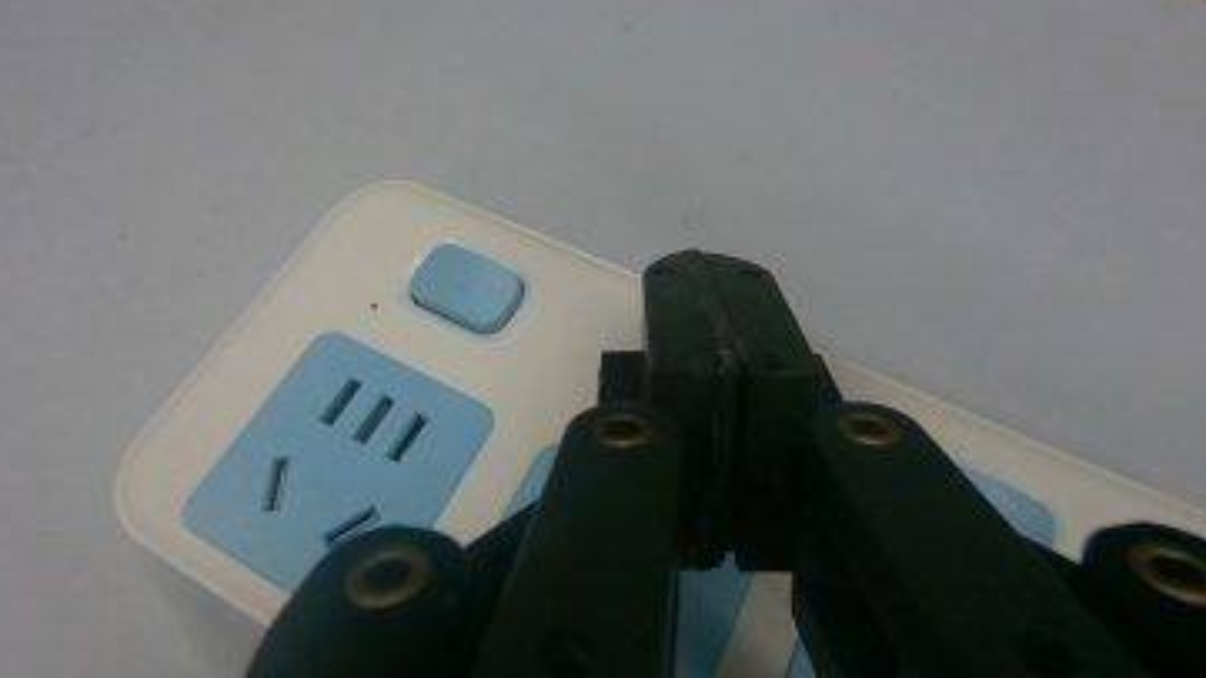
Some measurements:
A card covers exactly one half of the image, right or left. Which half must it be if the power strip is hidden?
Left.
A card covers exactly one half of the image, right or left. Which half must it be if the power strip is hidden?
Left.
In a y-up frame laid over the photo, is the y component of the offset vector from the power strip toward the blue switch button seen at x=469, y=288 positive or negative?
Positive.
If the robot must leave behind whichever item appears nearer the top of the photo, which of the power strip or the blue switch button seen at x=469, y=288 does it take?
The power strip.
